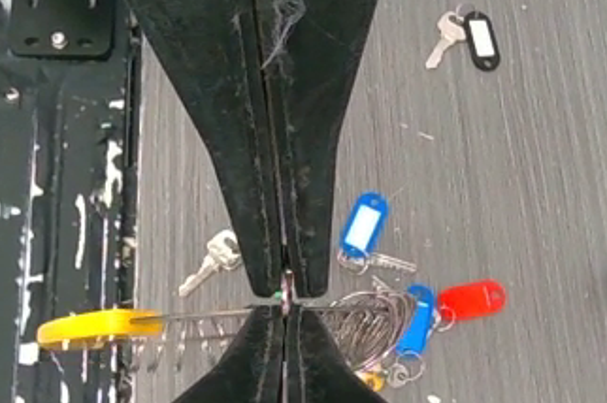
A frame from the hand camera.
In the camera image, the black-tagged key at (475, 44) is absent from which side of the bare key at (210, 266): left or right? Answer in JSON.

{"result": "left"}

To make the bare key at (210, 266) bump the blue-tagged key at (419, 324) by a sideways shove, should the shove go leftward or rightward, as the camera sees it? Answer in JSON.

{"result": "rightward"}

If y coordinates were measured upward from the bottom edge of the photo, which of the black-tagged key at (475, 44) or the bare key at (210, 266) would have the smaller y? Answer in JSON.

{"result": "the bare key"}

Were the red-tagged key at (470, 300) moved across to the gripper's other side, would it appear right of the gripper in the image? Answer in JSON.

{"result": "no"}

